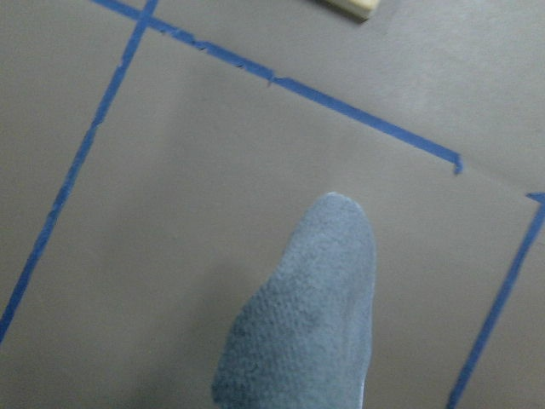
**Question:** How far away from the viewer does the spot at (x=314, y=41) sit, in inches? Number only.
**Answer:** 13.7

**Question:** How far does the camera sit from the spot at (x=506, y=227), in inches? Number only.
**Answer:** 13.6

**Question:** Distance of the spot at (x=525, y=71) from the lens, in inches? Number only.
**Answer:** 13.6

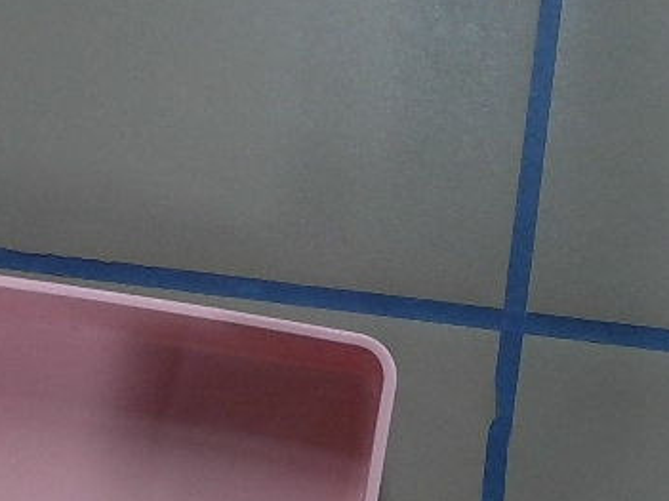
**Question:** How far away from the viewer does the spot at (x=292, y=193) sit, in inches? Number only.
**Answer:** 16.4

**Question:** How far does the camera sit from the spot at (x=237, y=277), in inches? Number only.
**Answer:** 16.3

**Question:** Distance of the spot at (x=513, y=393) from the lens, in inches? Number only.
**Answer:** 15.4

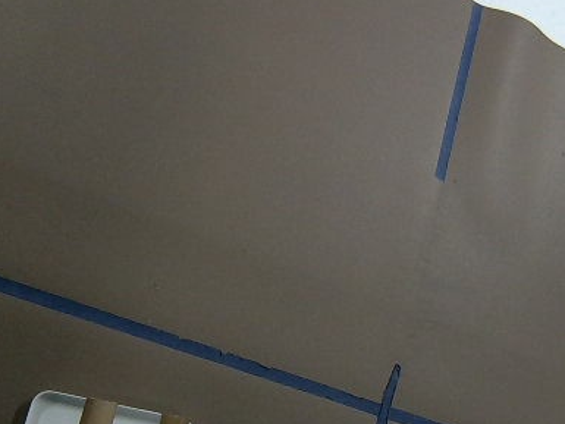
**Question:** How far away from the viewer does the spot at (x=163, y=295) sit, in inches? Number only.
**Answer:** 19.3

**Question:** How far does the camera sit from the spot at (x=548, y=66), in inches? Number only.
**Answer:** 26.2

**Question:** Distance of the spot at (x=6, y=37) from the lens, in inches? Number only.
**Answer:** 20.0

